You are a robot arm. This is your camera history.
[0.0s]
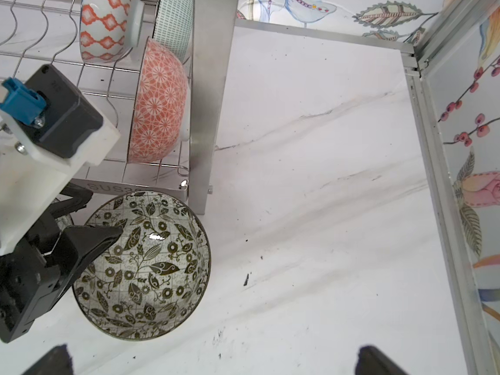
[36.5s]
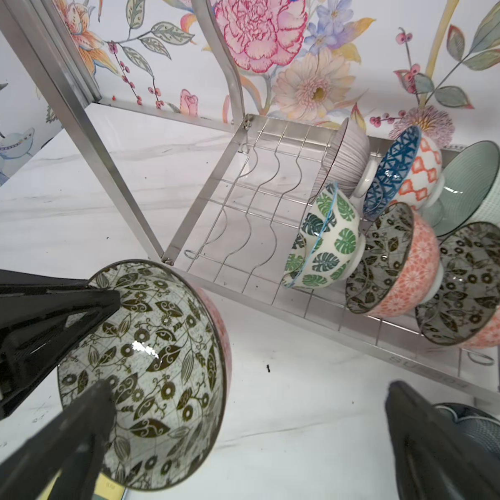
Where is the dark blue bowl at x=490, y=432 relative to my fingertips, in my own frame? right: 8.2 inches, then down: 6.2 inches, then forward: 3.0 inches
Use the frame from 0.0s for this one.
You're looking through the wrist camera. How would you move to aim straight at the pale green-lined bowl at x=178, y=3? left: 1.2 inches, then up: 4.6 inches
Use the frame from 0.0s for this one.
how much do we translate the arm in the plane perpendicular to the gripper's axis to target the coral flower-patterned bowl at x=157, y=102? left: 1.7 inches, then up: 1.6 inches
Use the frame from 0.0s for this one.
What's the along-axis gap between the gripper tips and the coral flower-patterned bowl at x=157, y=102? 7.7 inches
